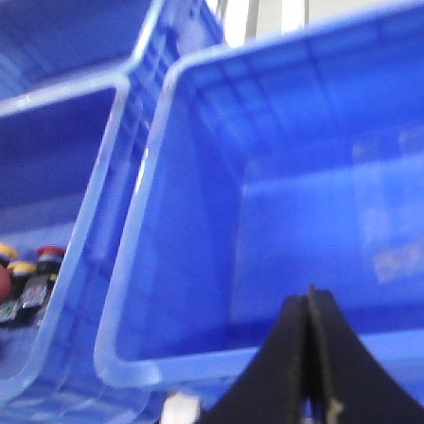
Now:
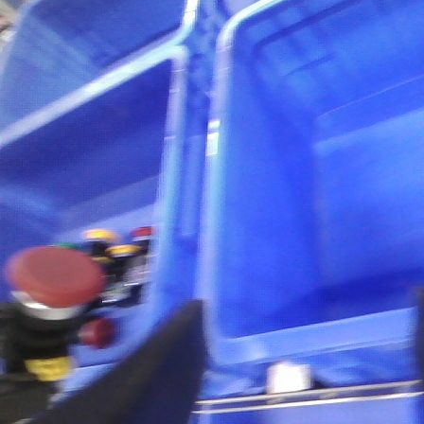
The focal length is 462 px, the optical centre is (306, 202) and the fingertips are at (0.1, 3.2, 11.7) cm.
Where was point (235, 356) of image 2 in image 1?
[127, 380]
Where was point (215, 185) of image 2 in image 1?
[136, 212]
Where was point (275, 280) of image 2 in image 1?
[183, 311]
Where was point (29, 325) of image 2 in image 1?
out of view
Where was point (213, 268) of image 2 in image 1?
[118, 291]
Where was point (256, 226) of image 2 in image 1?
[172, 256]
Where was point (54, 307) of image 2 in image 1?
out of view
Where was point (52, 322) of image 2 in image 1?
out of view
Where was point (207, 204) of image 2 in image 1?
[123, 229]
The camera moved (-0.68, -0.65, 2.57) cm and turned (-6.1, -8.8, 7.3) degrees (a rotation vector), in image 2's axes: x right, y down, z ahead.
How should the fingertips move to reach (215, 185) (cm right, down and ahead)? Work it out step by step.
Same point in image 1: (136, 212)
Lens distortion: small
Without the rotation = (136, 212) rotated by (6.1, 8.8, -7.3) degrees = (212, 180)
Shift in y = 180 − 185 = -5 px, too small to triangulate
Depth by eye ≈ 35.5 cm
Right of the camera = (x − centre x) × depth / focal length = (215 − 306) × 35.5 / 462 = -7.0 cm
Down from the camera = (y − centre y) × depth / focal length = (185 − 202) × 35.5 / 462 = -1.3 cm
From the fingertips = (right, down, depth) − fingertips = (-7.0, -1.3, 35.5) − (0.1, 3.2, 11.7) = (-7.1, -4.5, 23.8) cm
Between the fingers? no
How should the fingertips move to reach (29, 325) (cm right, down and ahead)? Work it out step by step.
Same point in image 1: out of view, so can't triangulate
Depth by eye ≈ 21.5 cm
Right of the camera ≈ -12.7 cm
Down from the camera ≈ 5.7 cm
From the fingertips = (right, down, depth) − fingertips = (-12.7, 5.7, 21.5) − (0.1, 3.2, 11.7) = (-12.8, 2.5, 9.8) cm
Between the fingers? no
